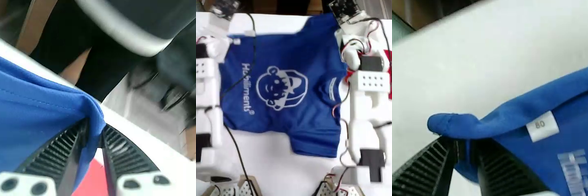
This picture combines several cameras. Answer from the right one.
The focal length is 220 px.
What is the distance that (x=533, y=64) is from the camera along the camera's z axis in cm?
28.1

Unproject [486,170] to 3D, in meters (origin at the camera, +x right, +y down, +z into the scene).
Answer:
(-0.002, 0.032, 0.098)

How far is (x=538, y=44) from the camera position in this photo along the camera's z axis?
0.937 feet

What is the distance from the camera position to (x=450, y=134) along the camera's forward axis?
118 millimetres

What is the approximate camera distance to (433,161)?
99 millimetres

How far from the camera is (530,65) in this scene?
11.09 inches

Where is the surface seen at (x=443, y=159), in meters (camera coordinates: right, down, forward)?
(-0.021, 0.029, 0.102)

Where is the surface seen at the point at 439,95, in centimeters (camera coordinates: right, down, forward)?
(-7.0, -0.3, 30.8)

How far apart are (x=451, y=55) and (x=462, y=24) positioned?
50 millimetres

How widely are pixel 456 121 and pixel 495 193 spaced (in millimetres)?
48

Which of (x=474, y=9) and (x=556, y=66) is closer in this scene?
(x=556, y=66)

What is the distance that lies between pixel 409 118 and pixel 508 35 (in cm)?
18.1

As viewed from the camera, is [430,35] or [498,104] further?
[430,35]

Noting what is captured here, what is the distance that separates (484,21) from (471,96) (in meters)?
0.111

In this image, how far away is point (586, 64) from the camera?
10.40 inches

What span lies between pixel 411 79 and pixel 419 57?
37 mm

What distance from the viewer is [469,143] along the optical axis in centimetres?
12.3

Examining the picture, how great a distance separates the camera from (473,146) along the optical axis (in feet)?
0.400

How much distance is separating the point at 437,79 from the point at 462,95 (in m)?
0.048

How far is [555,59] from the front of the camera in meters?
0.275

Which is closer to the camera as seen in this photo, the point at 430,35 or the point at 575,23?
the point at 575,23
